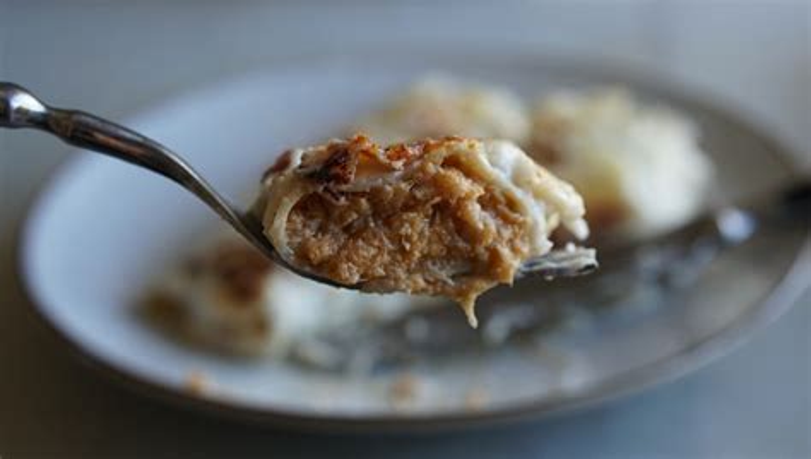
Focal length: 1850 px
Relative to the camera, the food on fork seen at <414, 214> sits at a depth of 32.7 cm.
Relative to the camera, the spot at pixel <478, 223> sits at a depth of 33.1 cm.
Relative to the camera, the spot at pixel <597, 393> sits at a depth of 41.7 cm.
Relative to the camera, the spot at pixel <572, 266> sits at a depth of 33.8 cm.
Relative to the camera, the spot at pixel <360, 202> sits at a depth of 32.5 cm.
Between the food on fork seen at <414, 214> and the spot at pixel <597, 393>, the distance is 10.7 cm.
